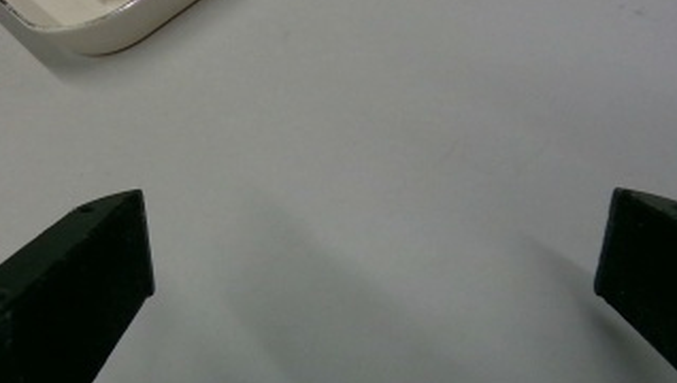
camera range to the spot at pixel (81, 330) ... 3 in
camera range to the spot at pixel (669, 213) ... 3 in
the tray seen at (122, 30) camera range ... 7 in
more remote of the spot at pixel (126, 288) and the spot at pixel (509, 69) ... The spot at pixel (509, 69)
